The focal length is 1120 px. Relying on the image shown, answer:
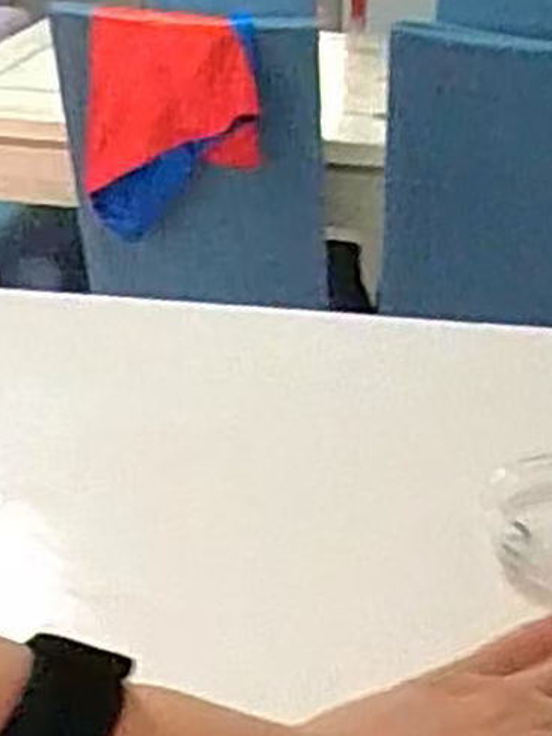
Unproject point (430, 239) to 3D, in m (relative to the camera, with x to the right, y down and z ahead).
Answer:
(0.224, -0.184, 1.630)

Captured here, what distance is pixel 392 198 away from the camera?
5.221 ft

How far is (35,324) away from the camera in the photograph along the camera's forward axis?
23.05 inches

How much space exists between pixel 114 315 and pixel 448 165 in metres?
1.037

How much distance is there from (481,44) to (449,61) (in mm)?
45

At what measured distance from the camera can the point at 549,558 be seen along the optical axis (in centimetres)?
37.8

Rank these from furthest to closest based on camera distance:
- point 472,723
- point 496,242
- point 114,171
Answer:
point 496,242 → point 114,171 → point 472,723

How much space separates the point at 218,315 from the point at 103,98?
2.896 feet

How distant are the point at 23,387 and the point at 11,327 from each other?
40 mm

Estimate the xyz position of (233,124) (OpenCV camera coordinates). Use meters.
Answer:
(-0.047, -0.289, 1.394)

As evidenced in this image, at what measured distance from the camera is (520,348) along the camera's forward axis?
568 mm

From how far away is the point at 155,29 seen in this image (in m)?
1.311

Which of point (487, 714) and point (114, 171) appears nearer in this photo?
point (487, 714)

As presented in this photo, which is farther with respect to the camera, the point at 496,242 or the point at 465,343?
the point at 496,242

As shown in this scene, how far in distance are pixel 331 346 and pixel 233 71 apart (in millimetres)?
837

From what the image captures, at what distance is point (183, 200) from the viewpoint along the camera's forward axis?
1523 mm

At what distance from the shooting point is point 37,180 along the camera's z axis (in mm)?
1617

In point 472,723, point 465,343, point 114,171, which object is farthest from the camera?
point 114,171

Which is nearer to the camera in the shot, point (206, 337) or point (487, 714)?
point (487, 714)

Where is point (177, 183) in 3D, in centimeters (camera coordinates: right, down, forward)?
(-12.3, -23.4, 149.7)

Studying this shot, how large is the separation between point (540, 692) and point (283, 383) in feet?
1.020

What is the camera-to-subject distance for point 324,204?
1.589 m

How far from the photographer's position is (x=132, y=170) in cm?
145.3
